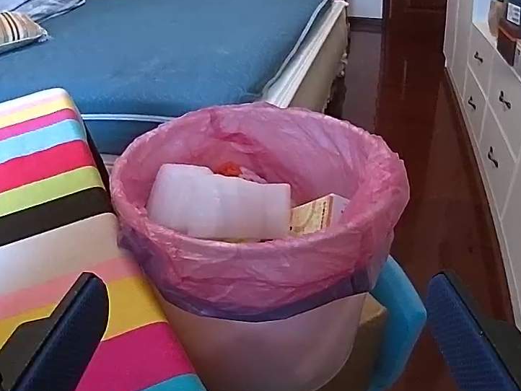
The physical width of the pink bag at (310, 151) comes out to 20.5 centimeters.
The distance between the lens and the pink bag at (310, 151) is 45.7 centimeters.
